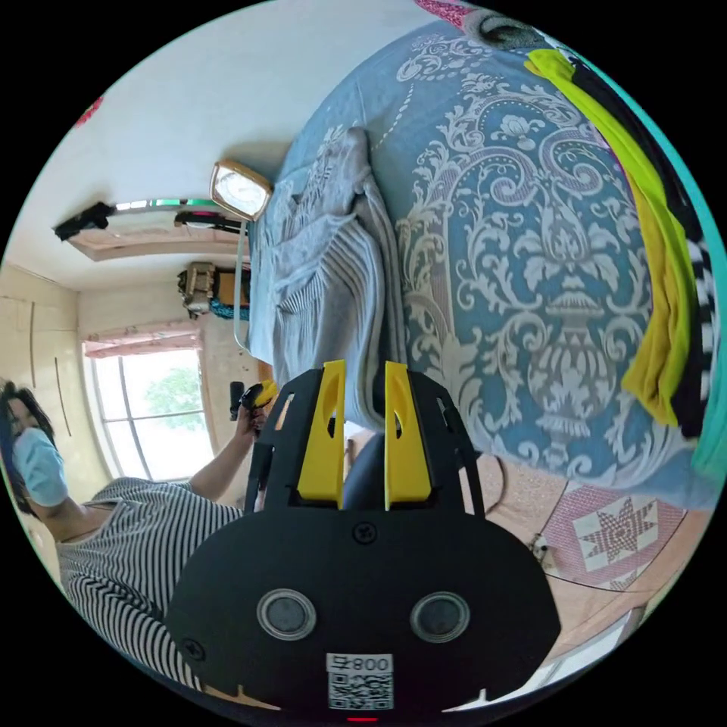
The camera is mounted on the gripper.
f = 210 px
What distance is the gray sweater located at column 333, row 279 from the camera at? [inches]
13.4 inches
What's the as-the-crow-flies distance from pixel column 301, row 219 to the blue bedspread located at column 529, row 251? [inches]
25.8 inches
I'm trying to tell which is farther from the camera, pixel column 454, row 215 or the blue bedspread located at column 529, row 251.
pixel column 454, row 215
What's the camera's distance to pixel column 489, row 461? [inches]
30.7 inches
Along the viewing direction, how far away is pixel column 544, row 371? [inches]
5.9 inches
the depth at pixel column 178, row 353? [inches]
111.2 inches
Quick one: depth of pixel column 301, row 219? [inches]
21.9 inches
